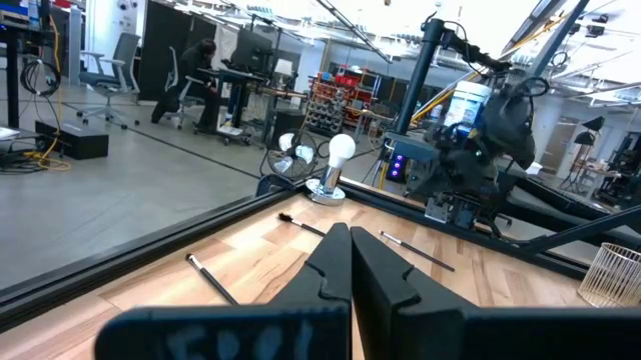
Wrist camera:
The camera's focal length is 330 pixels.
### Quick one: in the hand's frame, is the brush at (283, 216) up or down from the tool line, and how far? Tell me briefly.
Move the gripper 14.3 cm down.

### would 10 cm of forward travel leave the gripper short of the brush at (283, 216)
Yes.

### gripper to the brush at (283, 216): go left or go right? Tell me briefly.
That's left.

